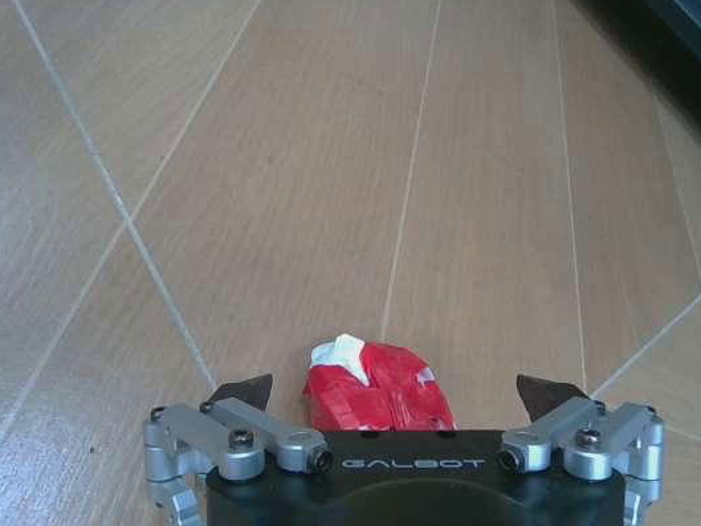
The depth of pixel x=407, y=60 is 0.421 meters.
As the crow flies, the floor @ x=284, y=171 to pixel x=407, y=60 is 0.177 meters.
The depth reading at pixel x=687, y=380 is 0.363 meters.
